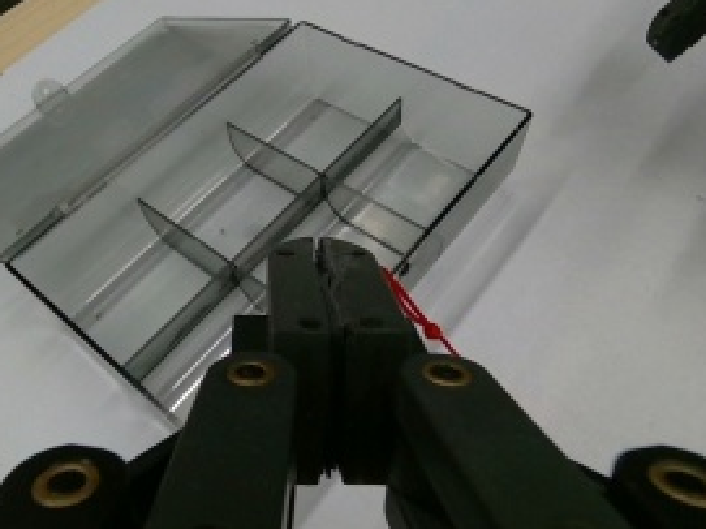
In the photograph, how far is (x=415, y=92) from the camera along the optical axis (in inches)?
10.56

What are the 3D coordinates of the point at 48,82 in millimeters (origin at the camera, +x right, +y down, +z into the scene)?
(-190, -115, 332)

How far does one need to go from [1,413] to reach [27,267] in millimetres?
63

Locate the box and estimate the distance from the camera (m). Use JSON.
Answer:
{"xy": [246, 191], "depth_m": 0.278}

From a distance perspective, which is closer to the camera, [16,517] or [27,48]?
[16,517]

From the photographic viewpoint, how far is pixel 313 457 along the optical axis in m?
0.08

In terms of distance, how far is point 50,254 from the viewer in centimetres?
22.2

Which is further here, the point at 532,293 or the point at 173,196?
the point at 173,196

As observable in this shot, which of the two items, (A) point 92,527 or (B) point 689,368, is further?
(B) point 689,368

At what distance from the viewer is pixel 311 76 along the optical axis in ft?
1.00

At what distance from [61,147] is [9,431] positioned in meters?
0.16

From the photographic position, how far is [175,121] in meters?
0.24

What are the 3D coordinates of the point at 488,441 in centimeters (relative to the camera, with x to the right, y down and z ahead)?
(1.5, 2.0, 6.5)

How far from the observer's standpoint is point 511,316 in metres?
0.24

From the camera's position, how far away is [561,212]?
270 mm

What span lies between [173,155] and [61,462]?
0.22 m

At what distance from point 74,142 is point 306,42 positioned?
0.461 ft

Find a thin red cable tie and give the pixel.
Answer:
(431, 329)

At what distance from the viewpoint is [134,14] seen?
371mm
